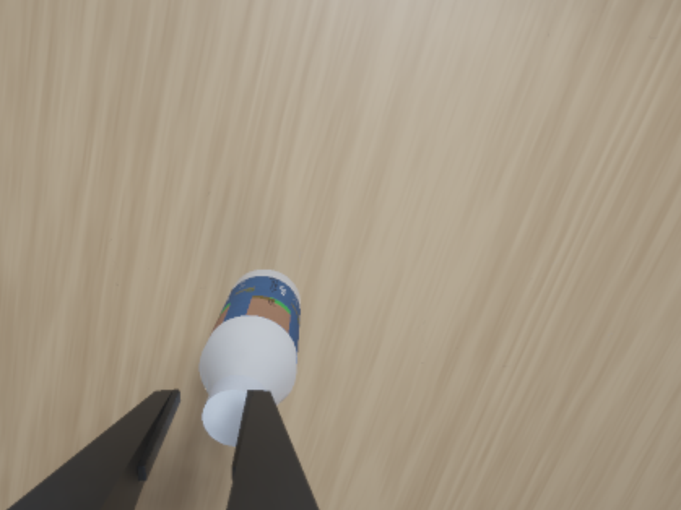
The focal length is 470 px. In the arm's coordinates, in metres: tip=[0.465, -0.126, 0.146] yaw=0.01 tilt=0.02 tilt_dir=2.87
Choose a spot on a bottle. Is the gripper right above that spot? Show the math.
Bottle: at (251, 350)
Spot straight below the gripper: (262, 258)
Gap right in the image ≈ 0.005 m, after correcting for the viewing angle (in raw pixels, the point is left of the landing spot)
Gap up in the image ≈ -0.015 m
Image right, in the arm's axes = (cos(yaw), sin(yaw)) = (cos(0.01), sin(0.01)) = (1.000, 0.010)
Image up, in the arm's axes = (-sin(yaw), cos(yaw)) = (-0.010, 1.000)
Move = gap right · image right + gap up · image up = 0.005 · (1.000, 0.010) + (-0.015) · (-0.010, 1.000) = (0.005, -0.015) m
Goal = tip + move = (0.465, -0.126) + (0.005, -0.015) = (0.470, -0.141) m
Distance to move = √(0.005² + (-0.015)²) = 0.016 m
Lined up (within 0.02 m)? 0.016 < 0.02, so yes
